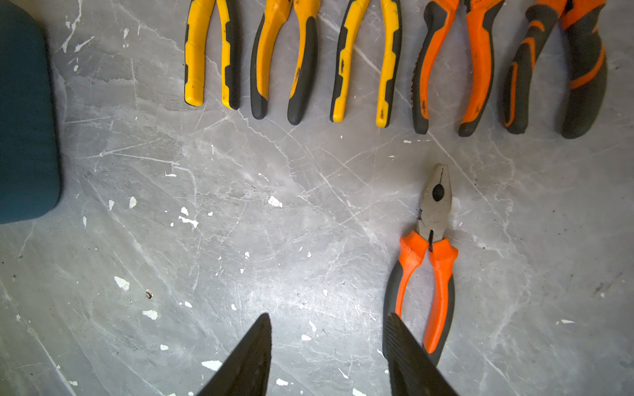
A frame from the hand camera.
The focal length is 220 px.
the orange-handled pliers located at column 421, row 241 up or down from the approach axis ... down
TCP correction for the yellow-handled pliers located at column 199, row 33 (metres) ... left by 0.120 / up by 0.125
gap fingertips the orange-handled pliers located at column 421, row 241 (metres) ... 0.118
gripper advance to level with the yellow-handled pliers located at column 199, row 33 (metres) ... 0.190
